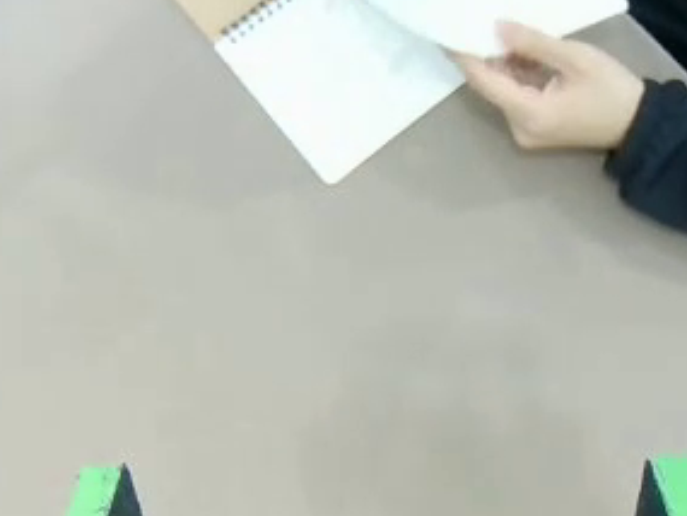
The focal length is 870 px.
[request] From the camera, how far is the spot at pixel (10, 114)? Write numbers in words.
[reply] Six hundred forty-four millimetres.
[request] From the camera's point of view, is the spot at pixel (668, 167) more than 700 millimetres away? Write 1 for yes and 0 for no.
[reply] 0
[request] Tell me the distance between the spot at pixel (668, 167) and the spot at pixel (10, 114). Write numbers in words.
[reply] Four hundred eighty-one millimetres.
[request] If you stretched a string from the spot at pixel (278, 379) straight to the spot at pixel (459, 509), how long would it be? Write numbers in words.
[reply] One hundred forty-four millimetres.
